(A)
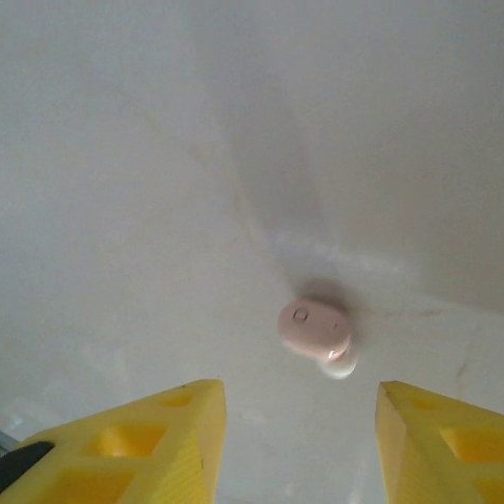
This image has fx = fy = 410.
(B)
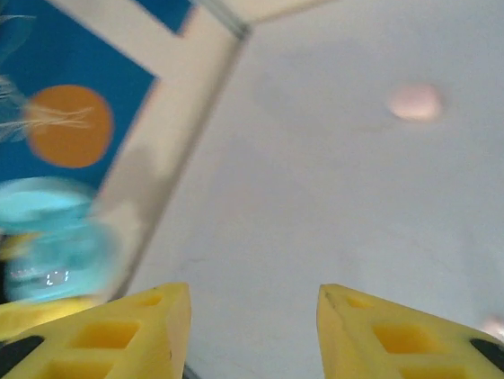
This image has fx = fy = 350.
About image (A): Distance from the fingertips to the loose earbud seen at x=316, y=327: 1.1 in.
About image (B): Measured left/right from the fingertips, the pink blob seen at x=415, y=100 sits 7.9 in to the right.
